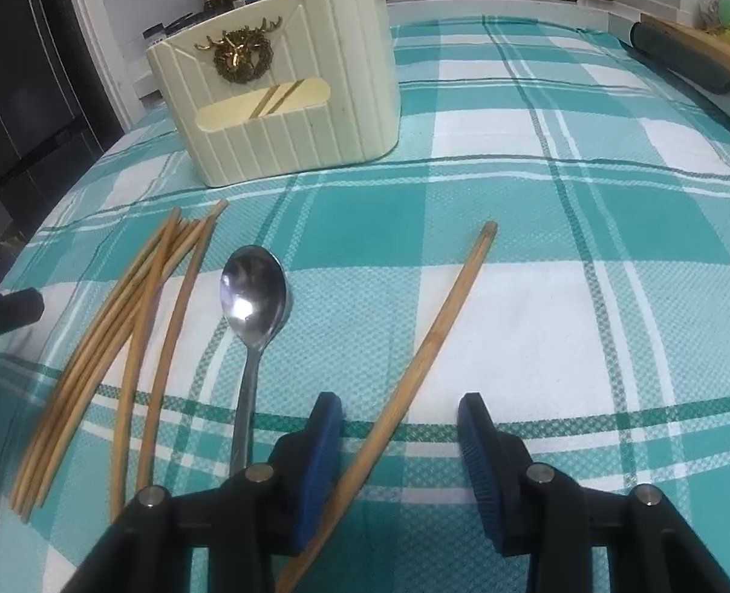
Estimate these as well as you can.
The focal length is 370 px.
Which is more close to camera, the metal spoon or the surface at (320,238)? It's the metal spoon.
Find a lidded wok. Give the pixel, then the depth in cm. I don't see any lidded wok in this image.
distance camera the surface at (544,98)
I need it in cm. Roughly 27.1 cm from the viewpoint.
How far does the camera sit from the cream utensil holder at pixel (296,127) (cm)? I'd say 22.0 cm.
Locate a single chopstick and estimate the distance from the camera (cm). (435,327), 14.6 cm
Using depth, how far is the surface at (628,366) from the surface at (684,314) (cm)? I'd say 4.5 cm.
